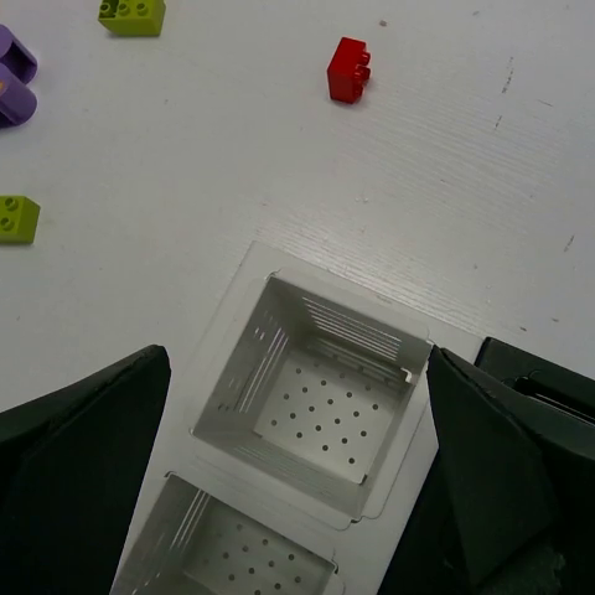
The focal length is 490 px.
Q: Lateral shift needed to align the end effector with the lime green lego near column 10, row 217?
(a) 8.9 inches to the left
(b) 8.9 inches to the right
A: (a) 8.9 inches to the left
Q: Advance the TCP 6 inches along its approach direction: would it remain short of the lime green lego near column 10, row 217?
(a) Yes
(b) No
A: (a) Yes
